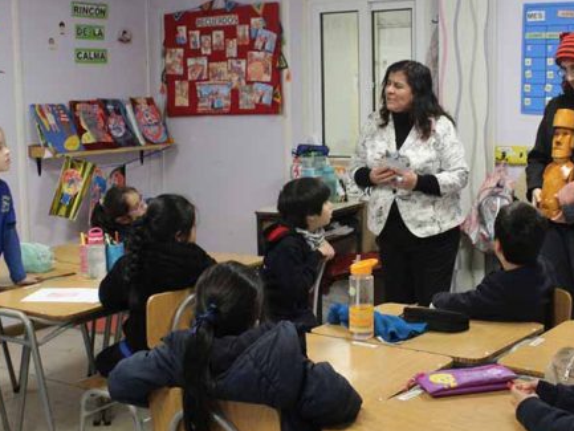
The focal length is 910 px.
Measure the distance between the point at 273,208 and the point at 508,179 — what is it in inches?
62.0

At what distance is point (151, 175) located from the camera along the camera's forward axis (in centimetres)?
660

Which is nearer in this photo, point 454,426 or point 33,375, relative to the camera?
point 454,426

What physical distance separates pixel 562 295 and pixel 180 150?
4.06 metres

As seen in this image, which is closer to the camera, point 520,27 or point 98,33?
point 520,27

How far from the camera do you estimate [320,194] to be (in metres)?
3.25

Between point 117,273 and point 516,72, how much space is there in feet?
8.56

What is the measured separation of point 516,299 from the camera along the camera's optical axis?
2.84m

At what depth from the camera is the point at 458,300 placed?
291 centimetres

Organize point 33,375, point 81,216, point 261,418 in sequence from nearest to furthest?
point 261,418 → point 33,375 → point 81,216

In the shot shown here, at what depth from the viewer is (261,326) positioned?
6.80ft

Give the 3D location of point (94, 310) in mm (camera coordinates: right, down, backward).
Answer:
(-700, 347, -3325)

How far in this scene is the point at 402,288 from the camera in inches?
152

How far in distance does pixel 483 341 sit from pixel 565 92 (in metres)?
1.56

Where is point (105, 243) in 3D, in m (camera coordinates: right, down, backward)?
(-0.77, 0.12, -3.85)

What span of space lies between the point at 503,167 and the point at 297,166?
1357 millimetres

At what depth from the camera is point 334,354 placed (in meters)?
2.59

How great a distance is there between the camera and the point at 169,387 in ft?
7.07

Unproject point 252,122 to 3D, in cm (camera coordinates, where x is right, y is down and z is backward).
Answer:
(-23, -63, -613)

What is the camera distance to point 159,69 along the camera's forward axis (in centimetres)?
658

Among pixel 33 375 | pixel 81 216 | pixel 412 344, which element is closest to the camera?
pixel 412 344

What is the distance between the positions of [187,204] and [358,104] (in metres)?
2.72

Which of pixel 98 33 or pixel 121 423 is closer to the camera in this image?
pixel 121 423
